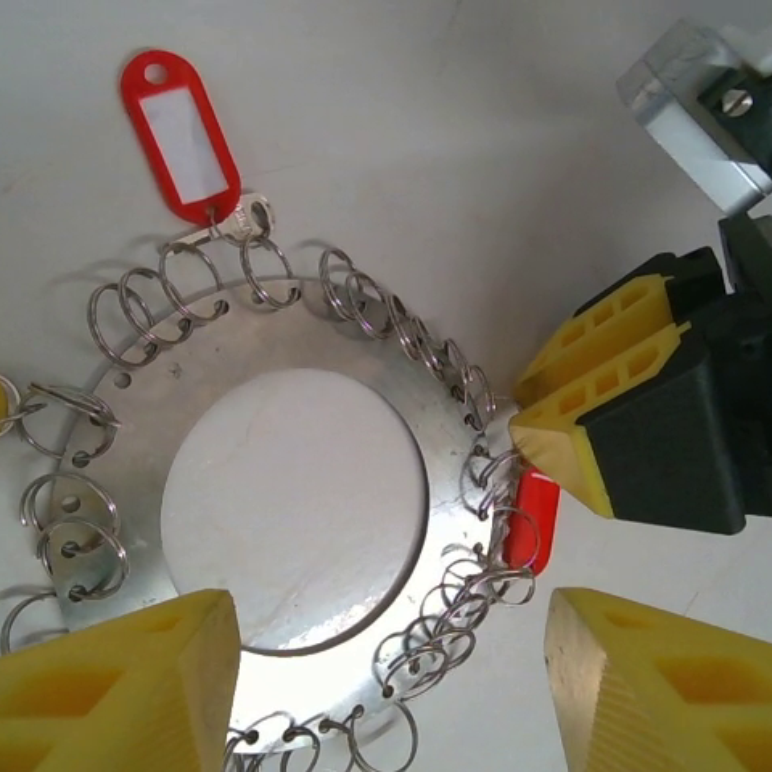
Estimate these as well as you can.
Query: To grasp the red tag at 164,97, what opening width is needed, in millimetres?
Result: 21 mm
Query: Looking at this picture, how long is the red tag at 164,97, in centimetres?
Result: 4.8 cm
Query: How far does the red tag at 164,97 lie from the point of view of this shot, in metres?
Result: 0.172 m
